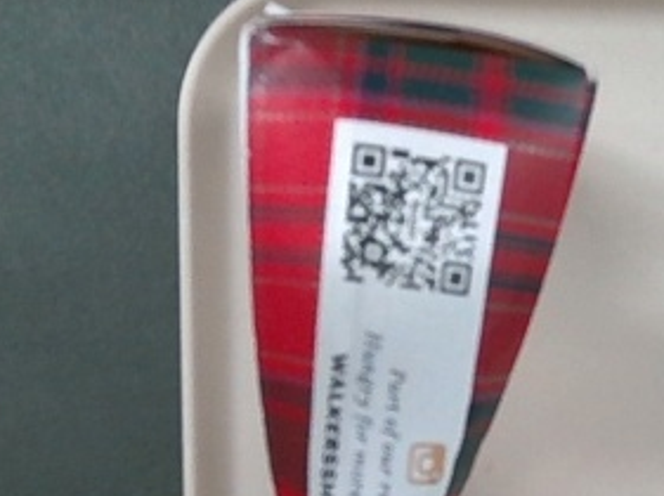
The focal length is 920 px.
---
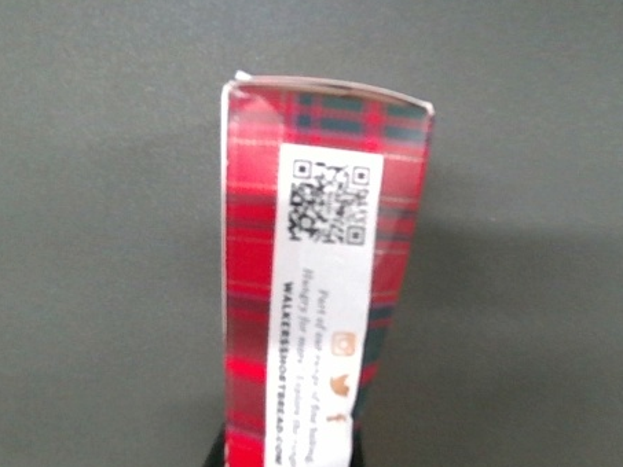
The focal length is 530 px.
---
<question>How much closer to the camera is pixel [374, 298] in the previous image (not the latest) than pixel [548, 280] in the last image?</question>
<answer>0.106 m</answer>
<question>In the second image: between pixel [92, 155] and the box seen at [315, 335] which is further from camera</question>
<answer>pixel [92, 155]</answer>
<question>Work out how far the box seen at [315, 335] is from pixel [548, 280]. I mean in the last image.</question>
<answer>0.136 m</answer>
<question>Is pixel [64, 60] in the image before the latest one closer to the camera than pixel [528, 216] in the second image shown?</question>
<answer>no</answer>
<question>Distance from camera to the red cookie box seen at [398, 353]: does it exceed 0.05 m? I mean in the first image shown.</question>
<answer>yes</answer>
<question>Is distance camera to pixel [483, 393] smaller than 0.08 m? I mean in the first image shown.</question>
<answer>no</answer>
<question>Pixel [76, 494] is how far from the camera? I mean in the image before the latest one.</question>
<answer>0.242 m</answer>
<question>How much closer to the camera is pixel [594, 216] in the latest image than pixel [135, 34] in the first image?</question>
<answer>0.034 m</answer>
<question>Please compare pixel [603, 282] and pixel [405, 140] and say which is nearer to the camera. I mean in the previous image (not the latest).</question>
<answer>pixel [405, 140]</answer>
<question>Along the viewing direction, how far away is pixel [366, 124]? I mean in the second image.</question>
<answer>0.096 m</answer>
